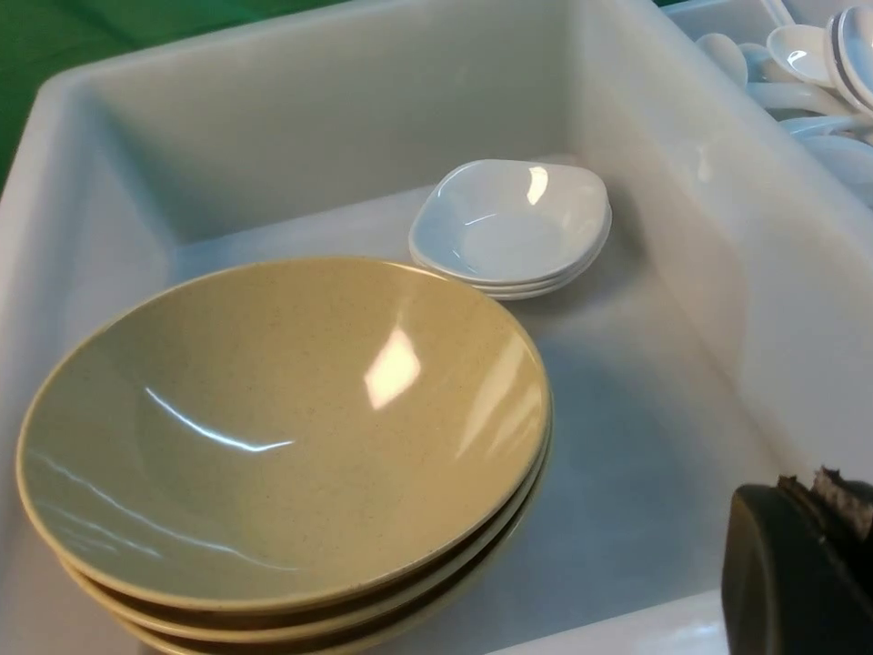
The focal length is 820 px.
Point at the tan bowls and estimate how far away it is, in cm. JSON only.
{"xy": [284, 428], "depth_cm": 43.7}
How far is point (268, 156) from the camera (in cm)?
62.8
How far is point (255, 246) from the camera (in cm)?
64.1
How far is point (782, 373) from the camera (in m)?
0.41
